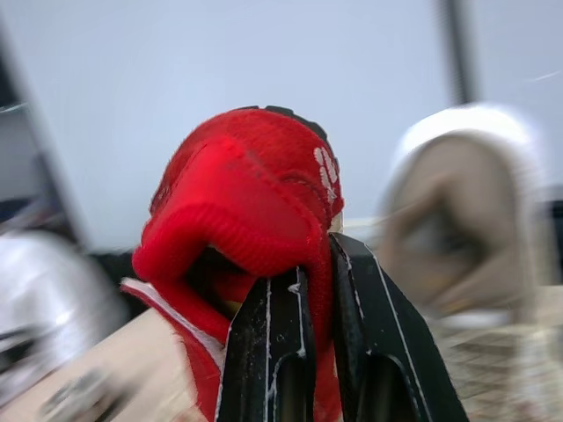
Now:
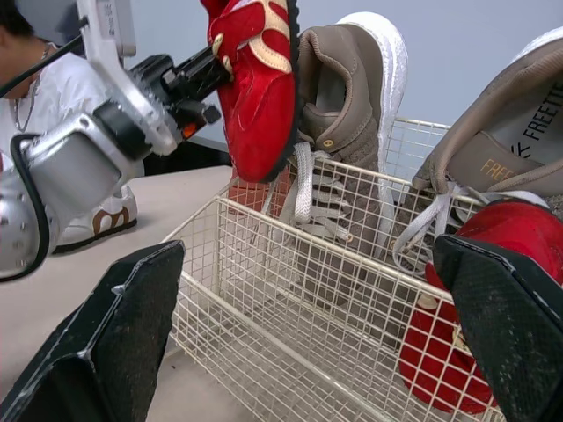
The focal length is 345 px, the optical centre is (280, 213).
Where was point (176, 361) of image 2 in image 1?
out of view
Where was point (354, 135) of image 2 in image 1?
hidden
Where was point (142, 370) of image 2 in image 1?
on the gripper
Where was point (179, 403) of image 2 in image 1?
out of view
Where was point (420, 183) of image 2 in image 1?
hidden
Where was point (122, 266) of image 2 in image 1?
on the gripper
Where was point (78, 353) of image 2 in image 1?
on the gripper
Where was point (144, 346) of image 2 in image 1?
on the gripper
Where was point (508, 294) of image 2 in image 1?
on the gripper
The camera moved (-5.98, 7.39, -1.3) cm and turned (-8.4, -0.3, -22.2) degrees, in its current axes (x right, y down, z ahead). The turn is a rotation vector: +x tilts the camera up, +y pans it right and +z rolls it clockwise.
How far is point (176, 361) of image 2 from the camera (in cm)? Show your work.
Match in image 1: out of view, so can't triangulate
Estimated depth ≈ 29.4 cm
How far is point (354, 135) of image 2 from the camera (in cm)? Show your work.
Match in image 1: hidden, so can't triangulate
Estimated depth ≈ 27.3 cm
